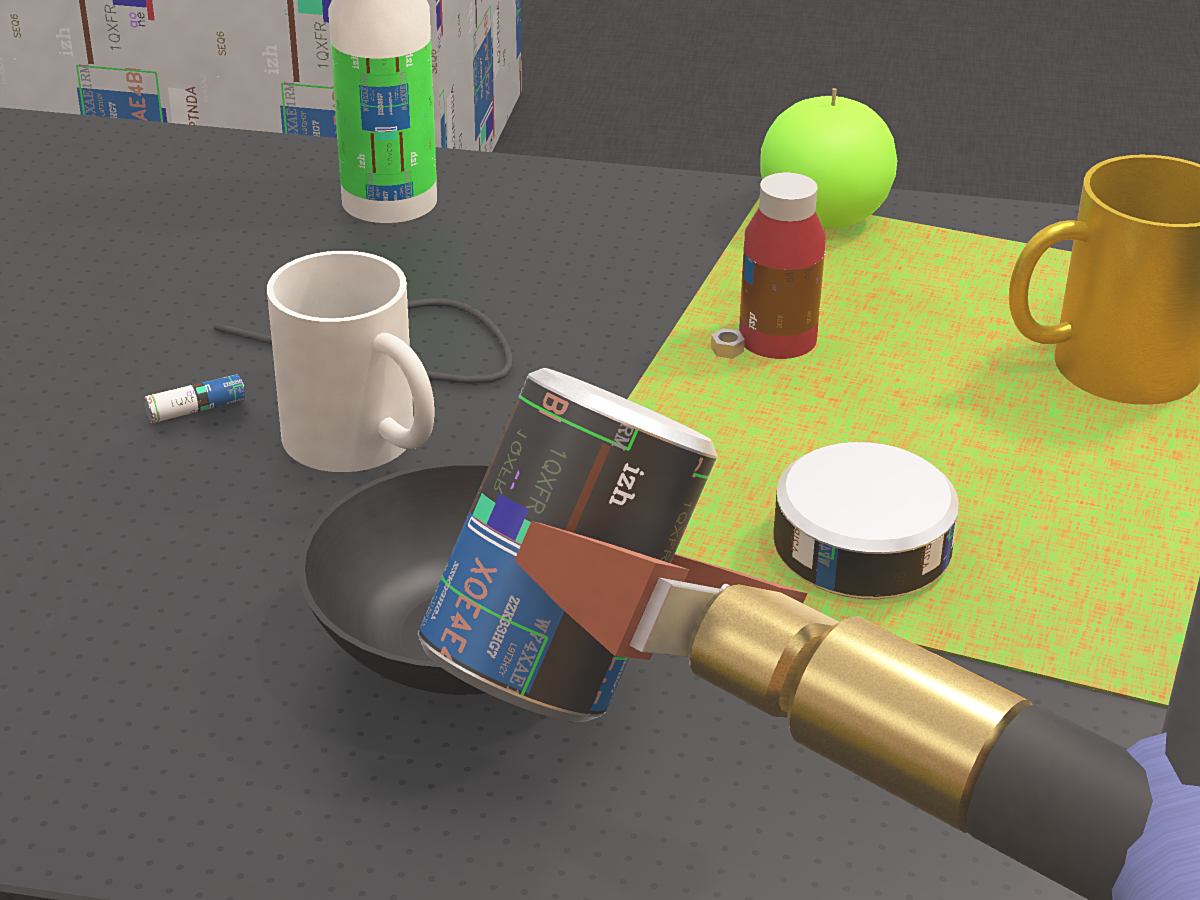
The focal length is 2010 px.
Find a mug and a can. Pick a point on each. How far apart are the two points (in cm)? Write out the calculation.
Mug: at (346, 362), depth ~ 97.2 cm
Can: at (865, 520), depth ~ 92.1 cm
Difference in the image plane ~ 25.6 cm
Depth difference = 97.2 - 92.1 = 5.1 cm
Total distance = sqrt(difference in the image plane**2 + depth difference**2) = sqrt(25.6**2 + 5.1**2) = 26.1 cm
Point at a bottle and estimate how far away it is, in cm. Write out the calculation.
Location: (782, 269)
Edge pixels: (775, 358), (790, 173)
Size in pixels = sqrt((790 - 775)**2 + (358 - 173)**2) = 186 px
True size ~ 10.1 cm
Depth = focal length * true size / size in pixels = 2010 * 10.1 / 186 = 109.1 cm
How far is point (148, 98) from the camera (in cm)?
271.2
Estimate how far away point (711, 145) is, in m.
3.041
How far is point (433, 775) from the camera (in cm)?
83.5
